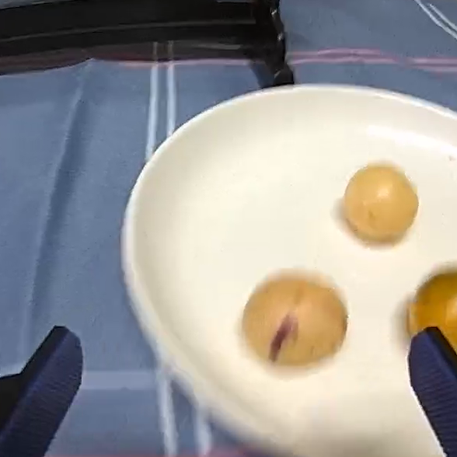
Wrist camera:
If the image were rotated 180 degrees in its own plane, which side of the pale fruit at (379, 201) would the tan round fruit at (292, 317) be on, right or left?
right
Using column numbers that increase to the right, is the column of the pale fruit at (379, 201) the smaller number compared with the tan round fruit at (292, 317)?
no
